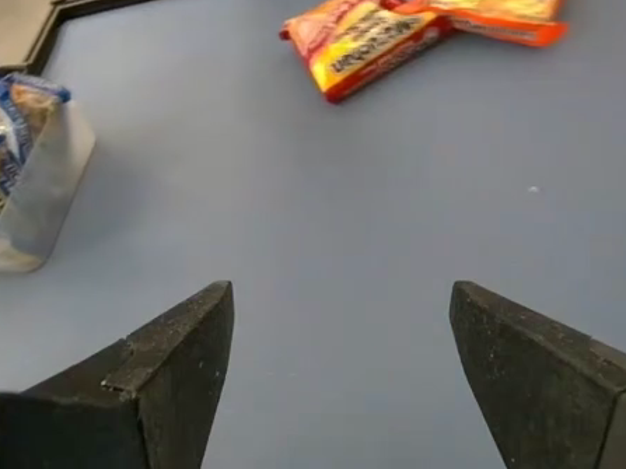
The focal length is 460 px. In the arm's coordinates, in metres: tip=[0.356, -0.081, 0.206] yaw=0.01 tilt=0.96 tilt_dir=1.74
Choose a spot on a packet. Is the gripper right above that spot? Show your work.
Packet: at (352, 37)
Spot straight below the gripper: (394, 437)
Gap right in the image ~ -0.001 m
Gap up in the image ~ 0.329 m
Image right, in the arm's axes = (cos(yaw), sin(yaw)) = (cos(0.01), sin(0.01)) = (1.000, 0.010)
Image up, in the arm's axes = (-sin(yaw), cos(yaw)) = (-0.010, 1.000)
Move = gap right * image right + gap up * image up = -0.001 * (1.000, 0.010) + 0.329 * (-0.010, 1.000) = (-0.004, 0.329) m
New position = tip + move = (0.356, -0.081) + (-0.004, 0.329) = (0.352, 0.248) m
Distance to move = sqrt((-0.004)**2 + 0.329**2) = 0.329 m
Lined up (within 0.02 m)? 0.329 >= 0.02, so no
